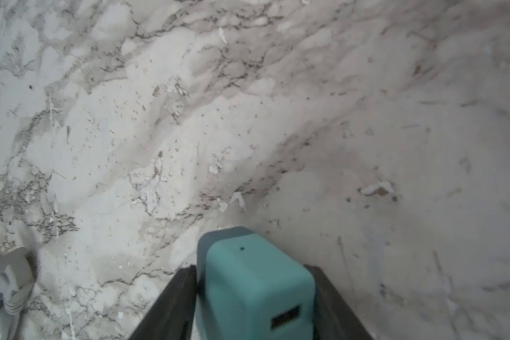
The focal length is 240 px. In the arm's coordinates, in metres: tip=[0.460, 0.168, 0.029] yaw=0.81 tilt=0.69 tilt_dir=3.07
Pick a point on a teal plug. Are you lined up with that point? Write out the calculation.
Teal plug: at (253, 297)
Going straight down, the gripper lands at: (244, 283)
Offset right in the image ≈ 0.016 m
Offset up in the image ≈ 0.010 m (measured parallel to the ground, though from here the point appears below the landing spot)
Image right, in the arm's axes = (cos(yaw), sin(yaw)) = (cos(0.81), sin(0.81)) = (0.689, 0.724)
Image up, in the arm's axes = (-sin(yaw), cos(yaw)) = (-0.724, 0.689)
Move = offset right × image right + offset up × image up = 0.016 × (0.689, 0.724) + 0.010 × (-0.724, 0.689) = (0.004, 0.018) m
New position = tip + move = (0.460, 0.168) + (0.004, 0.018) = (0.464, 0.186) m
Distance to move = √(0.004² + 0.018²) = 0.018 m
Lined up (within 0.02 m)? 0.018 < 0.02, so yes
